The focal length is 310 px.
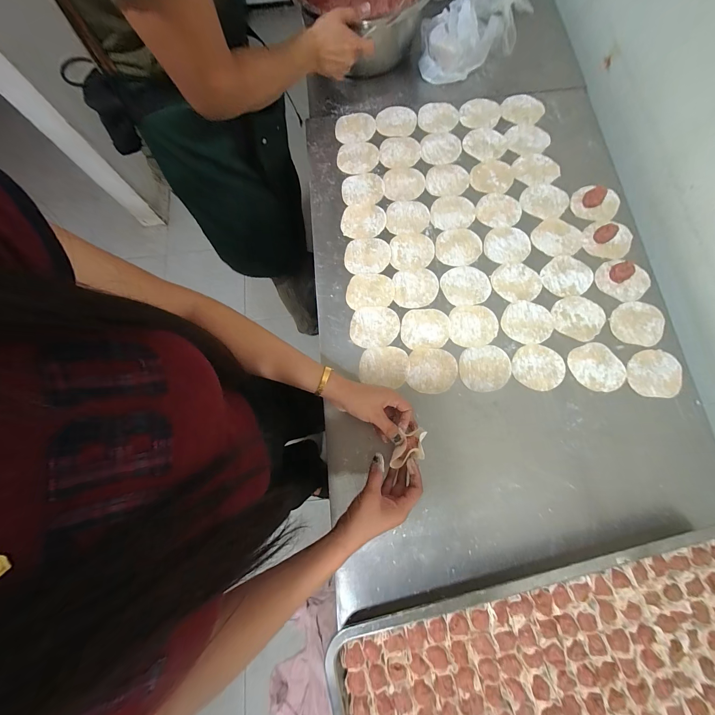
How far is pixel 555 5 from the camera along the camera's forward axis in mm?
683

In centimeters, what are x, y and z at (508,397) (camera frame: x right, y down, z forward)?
(24.6, 6.5, 49.8)

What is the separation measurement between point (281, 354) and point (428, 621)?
40.0cm

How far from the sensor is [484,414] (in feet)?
1.626

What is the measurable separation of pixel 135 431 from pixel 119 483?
2.6 cm

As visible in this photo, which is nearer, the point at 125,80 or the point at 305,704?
the point at 125,80

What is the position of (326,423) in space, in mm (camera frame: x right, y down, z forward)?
(-52, 109, 509)

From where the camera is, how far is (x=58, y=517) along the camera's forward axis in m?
0.140

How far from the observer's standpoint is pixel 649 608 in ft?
1.301

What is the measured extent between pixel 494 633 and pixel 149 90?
3.039 feet

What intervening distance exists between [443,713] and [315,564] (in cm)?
25.9

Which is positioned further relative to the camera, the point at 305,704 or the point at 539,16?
the point at 305,704

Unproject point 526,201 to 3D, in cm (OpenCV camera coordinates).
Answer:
(32.1, -29.7, 58.3)

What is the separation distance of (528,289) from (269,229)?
59.2cm

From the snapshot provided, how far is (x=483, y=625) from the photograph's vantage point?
1.313 ft

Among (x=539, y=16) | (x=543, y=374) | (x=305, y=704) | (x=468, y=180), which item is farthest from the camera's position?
(x=305, y=704)

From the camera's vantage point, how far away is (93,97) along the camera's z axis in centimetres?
52.5

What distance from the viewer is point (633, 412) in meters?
0.481

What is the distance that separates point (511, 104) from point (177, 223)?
58.42 inches

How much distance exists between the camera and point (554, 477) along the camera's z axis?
0.467m

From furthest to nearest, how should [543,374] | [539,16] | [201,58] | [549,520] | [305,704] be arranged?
[305,704] > [539,16] > [543,374] > [549,520] > [201,58]

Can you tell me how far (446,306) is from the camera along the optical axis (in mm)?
546

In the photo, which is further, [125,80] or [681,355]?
[681,355]
